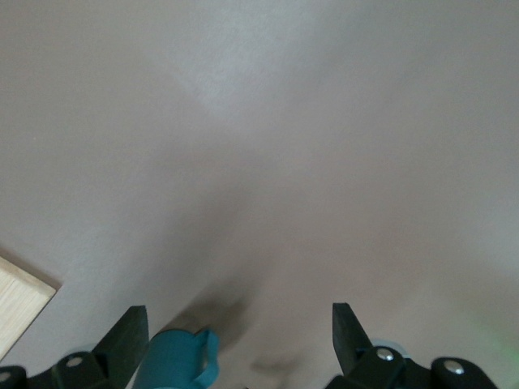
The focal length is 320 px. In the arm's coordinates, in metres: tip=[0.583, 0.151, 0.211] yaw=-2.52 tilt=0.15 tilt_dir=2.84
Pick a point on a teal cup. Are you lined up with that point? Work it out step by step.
Teal cup: pixel (179, 361)
Going straight down, the gripper lands at: (234, 206)
Error right in the image ≈ -0.065 m
Error up in the image ≈ -0.158 m
Image right, in the arm's axes = (cos(yaw), sin(yaw)) = (cos(-2.52), sin(-2.52)) = (-0.813, -0.582)
Image up, in the arm's axes = (-sin(yaw), cos(yaw)) = (0.582, -0.813)
Move = error right * image right + error up * image up = -0.065 * (-0.813, -0.582) + (-0.158) * (0.582, -0.813) = (-0.039, 0.166) m
New position = tip + move = (0.583, 0.151) + (-0.039, 0.166) = (0.544, 0.317) m
Distance to move = sqrt((-0.039)^2 + 0.166^2) = 0.171 m
Lined up (within 0.02 m)? 0.171 >= 0.02, so no
